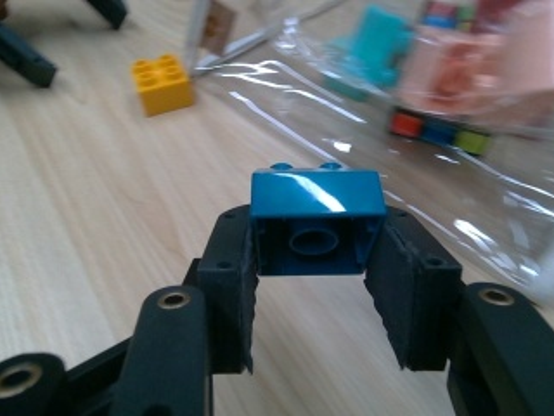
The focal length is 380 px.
[request] Depth comparison between pixel (89, 248) and pixel (296, 245): which is farther?
[reply] pixel (89, 248)
[request] How far back from the lens is pixel (45, 25)?
[reply] ~31.9 cm
[request] Is pixel (405, 137) nearer to the point the photo was taken from than pixel (64, 59)? Answer yes or no.
[reply] yes
[request] From this vantage point, how far off is pixel (11, 182)?
[reply] ~20.3 cm
[request] Checking: how far is pixel (265, 226) from my camera right now?
[reply] ~9.3 cm
[request] I want to know how far pixel (296, 245) is from pixel (405, 137).
[reply] ~15.8 cm
[request] what's the real distance pixel (11, 182) to pixel (64, 59)
[reply] ~12.8 cm
